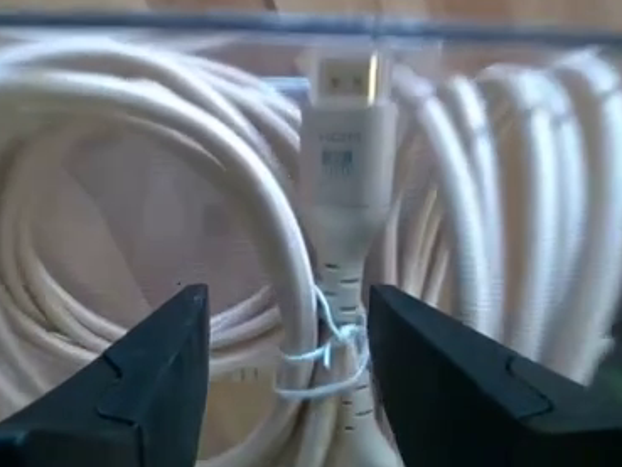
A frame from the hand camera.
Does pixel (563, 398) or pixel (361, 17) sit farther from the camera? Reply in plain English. That's pixel (361, 17).
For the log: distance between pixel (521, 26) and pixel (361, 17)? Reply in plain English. It comes to 0.068 m.
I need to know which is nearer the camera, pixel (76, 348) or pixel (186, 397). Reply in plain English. Pixel (186, 397), I think.
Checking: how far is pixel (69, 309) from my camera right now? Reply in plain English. Around 0.206 m.
